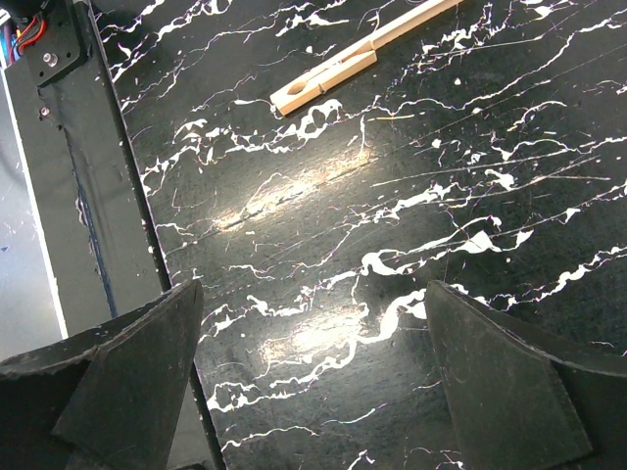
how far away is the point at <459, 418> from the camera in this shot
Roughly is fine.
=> The depth is 11 cm.
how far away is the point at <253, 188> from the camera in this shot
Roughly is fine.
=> The depth is 33 cm.
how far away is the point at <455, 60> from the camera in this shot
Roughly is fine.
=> The depth is 29 cm.
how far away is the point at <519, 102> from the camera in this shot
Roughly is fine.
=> The depth is 27 cm.
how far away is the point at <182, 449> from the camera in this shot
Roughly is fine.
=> The depth is 33 cm.
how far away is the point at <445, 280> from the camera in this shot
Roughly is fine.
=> The depth is 28 cm.
